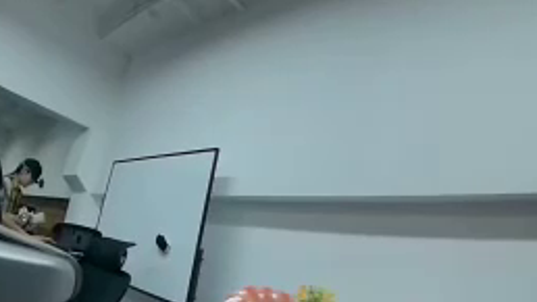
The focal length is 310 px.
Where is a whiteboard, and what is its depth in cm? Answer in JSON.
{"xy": [159, 194], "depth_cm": 177.5}
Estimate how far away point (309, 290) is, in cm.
113.9
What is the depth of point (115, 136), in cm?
257.6
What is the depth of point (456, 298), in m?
1.018
